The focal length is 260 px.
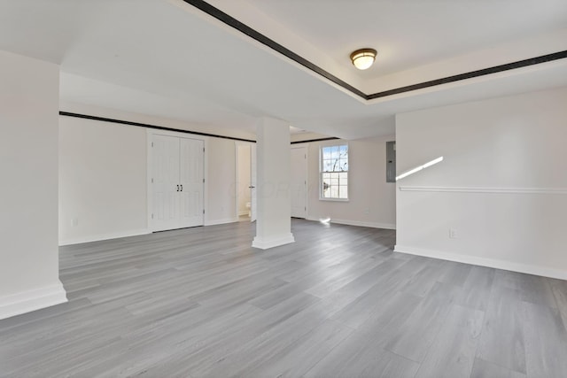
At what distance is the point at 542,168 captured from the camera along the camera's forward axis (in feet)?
10.4

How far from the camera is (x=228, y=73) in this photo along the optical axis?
2.74 m

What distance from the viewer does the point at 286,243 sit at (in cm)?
472

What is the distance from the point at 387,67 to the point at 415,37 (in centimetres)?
71

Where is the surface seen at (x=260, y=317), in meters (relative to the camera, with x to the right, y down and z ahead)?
(-0.19, 1.06, 2.16)

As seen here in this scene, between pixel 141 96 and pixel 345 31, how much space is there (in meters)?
3.40

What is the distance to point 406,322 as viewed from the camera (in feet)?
6.82

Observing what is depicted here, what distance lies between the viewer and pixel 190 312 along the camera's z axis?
2.24 meters

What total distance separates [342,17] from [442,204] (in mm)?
2981

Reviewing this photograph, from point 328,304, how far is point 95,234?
466 cm

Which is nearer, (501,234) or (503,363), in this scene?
(503,363)

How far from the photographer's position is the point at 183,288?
9.05 ft

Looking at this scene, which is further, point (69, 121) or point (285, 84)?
point (69, 121)

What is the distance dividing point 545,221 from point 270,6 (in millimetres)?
3929

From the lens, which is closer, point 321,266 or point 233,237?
point 321,266

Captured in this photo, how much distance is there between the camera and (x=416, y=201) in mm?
4105

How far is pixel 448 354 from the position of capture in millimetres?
1700

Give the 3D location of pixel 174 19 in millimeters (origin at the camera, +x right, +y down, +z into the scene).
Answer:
(-759, -1183, 1825)

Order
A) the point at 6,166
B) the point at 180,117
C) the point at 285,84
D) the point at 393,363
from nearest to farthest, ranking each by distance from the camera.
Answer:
the point at 393,363 → the point at 6,166 → the point at 285,84 → the point at 180,117

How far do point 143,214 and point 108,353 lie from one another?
4309 mm

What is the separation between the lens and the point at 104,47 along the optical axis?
87.7 inches

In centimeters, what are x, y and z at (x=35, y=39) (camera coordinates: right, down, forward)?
(-196, -119, 207)

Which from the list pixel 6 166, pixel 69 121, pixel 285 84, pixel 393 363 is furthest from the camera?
pixel 69 121
